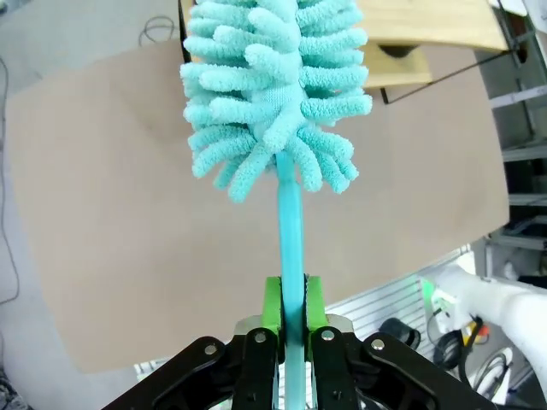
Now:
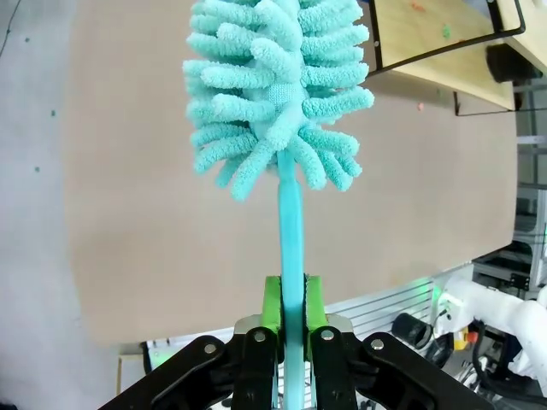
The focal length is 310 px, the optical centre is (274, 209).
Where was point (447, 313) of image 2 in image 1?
[443, 311]
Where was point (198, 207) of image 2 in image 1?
[122, 262]
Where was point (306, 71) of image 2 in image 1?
moved
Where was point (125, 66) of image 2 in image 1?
[49, 166]
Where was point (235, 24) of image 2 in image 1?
moved
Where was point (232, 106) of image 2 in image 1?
moved
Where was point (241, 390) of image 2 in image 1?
on the gripper
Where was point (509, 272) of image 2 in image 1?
[542, 242]
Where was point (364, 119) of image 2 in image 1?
hidden
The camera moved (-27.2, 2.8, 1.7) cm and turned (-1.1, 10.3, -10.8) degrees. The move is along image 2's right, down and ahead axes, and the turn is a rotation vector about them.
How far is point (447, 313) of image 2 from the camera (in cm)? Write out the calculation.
In image 1: (443, 311)
Lens distortion: too large to triangulate
Depth: about 87.4 cm
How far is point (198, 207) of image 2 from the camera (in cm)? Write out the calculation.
In image 1: (122, 262)
Lens distortion: too large to triangulate
Depth: about 45.0 cm
